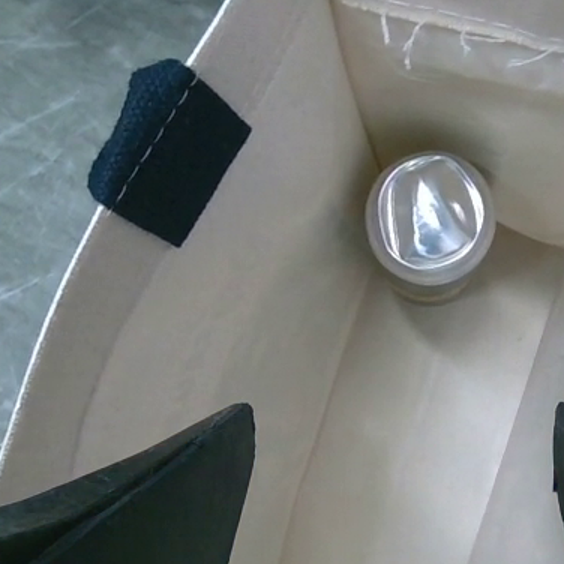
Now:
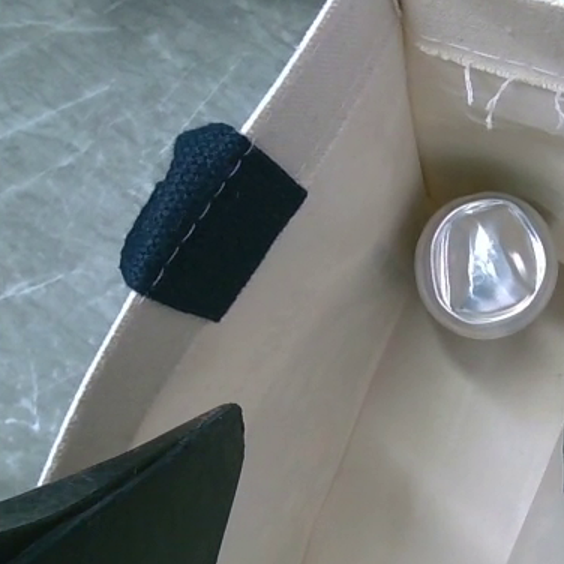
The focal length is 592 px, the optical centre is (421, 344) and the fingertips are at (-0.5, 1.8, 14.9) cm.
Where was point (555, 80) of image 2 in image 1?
[459, 20]
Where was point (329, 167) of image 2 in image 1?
[270, 109]
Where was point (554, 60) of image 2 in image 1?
[454, 2]
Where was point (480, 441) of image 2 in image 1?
[449, 406]
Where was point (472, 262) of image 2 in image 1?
[416, 212]
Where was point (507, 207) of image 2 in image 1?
[445, 162]
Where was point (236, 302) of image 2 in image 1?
[194, 229]
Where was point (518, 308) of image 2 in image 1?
[461, 252]
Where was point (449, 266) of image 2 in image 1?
[395, 218]
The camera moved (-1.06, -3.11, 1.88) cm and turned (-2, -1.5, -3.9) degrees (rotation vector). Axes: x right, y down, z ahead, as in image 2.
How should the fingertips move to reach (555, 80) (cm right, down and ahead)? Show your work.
Same point in image 1: (459, 20)
Lens distortion: small
With the camera's turn undone = (459, 20) rotated by (2, 1.5, 3.9) degrees = (499, -4)
Parallax in y = -4 - 80 = -84 px
Pixels from centre = -4 - 344 = -348 px
Depth = (focal length × move down - pixels from centre × move ahead) / parallax = (592 × (-3.11) - (-348) × 1.88) / (-84) = (-1841.12 - (-654.24)) / (-84) = -1186.88 / (-84) = 14.1 cm
Right of the camera = (x - centre x) × depth / focal length = (555 - 421) × 14.1 / 592 = 3.2 cm
Down from the camera = (y - centre y) × depth / focal length = (80 - 344) × 14.1 / 592 = -6.3 cm
Offset = (right, down, depth) - fingertips = (3.2, -6.3, 14.1) - (-0.5, 1.8, 14.9) = (3.7, -8.1, -0.8) cm
Is that point where the fingertips would close? no
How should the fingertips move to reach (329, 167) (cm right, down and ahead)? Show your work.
Same point in image 1: (270, 109)
Lens distortion: small
With the camera's turn undone = (270, 109) rotated by (2, 1.5, 3.9) degrees = (301, 77)
Parallax in y = 77 - 167 = -90 px
Pixels from centre = 77 - 344 = -267 px
Depth = (focal length × move down - pixels from centre × move ahead) / parallax = (592 × (-3.11) - (-267) × 1.88) / (-90) = (-1841.12 - (-501.96)) / (-90) = -1339.16 / (-90) = 14.9 cm
Right of the camera = (x - centre x) × depth / focal length = (329 - 421) × 14.9 / 592 = -2.3 cm
Down from the camera = (y - centre y) × depth / focal length = (167 - 344) × 14.9 / 592 = -4.5 cm
Offset = (right, down, depth) - fingertips = (-2.3, -4.5, 14.9) - (-0.5, 1.8, 14.9) = (-1.8, -6.3, 0.0) cm
Is that point where the fingertips would close? no
